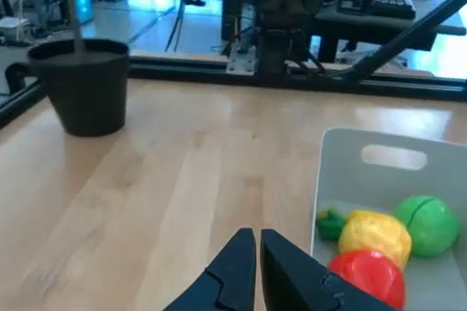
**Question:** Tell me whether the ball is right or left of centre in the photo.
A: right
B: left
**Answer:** A

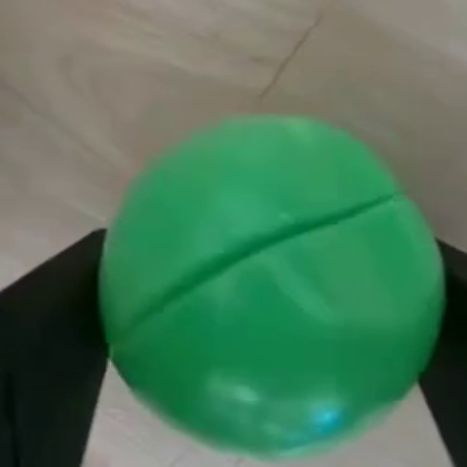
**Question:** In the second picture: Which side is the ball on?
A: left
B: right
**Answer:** A

